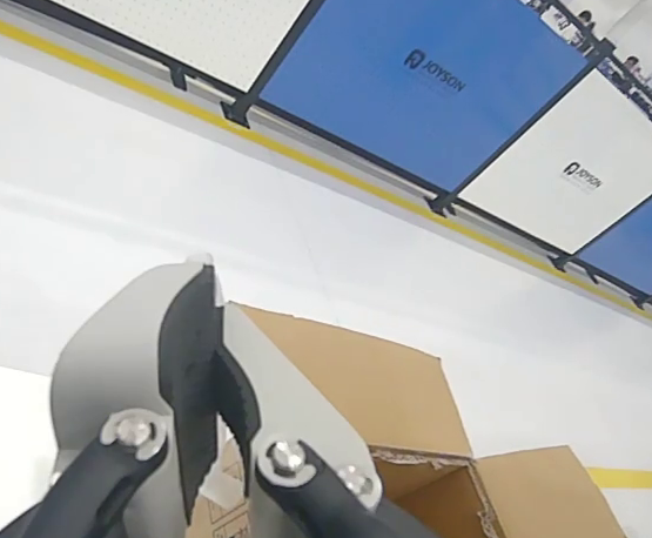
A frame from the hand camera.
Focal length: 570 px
- far object the box at [387, 394] vs the point at [249, 212]: point at [249, 212]
- lens-to-point at [38, 350] distance (cm): 118
- farthest of the point at [497, 387] and the point at [623, 81]: point at [623, 81]
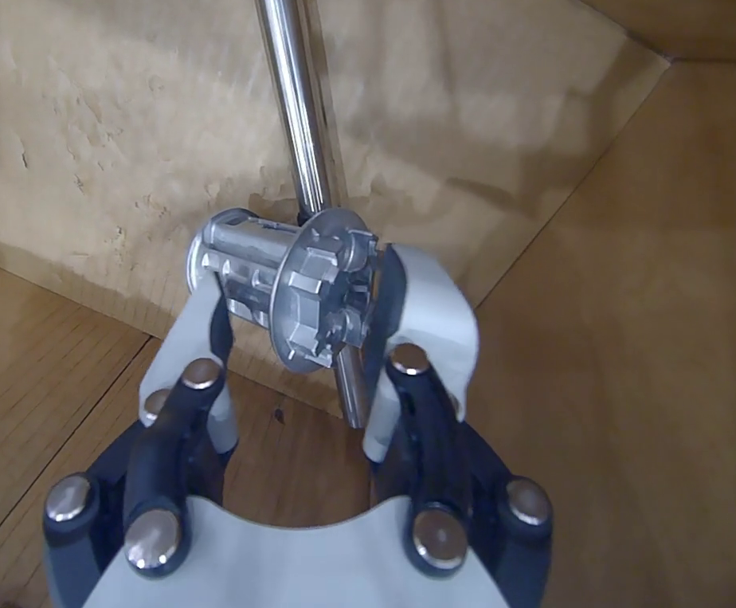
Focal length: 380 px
- far object the point at [275, 391] vs the polished steel rod at [283, 52]: point at [275, 391]
- lens-to-point at [110, 217] distance (cm): 17
- farthest of the point at [666, 423] and the point at [555, 315]: point at [555, 315]
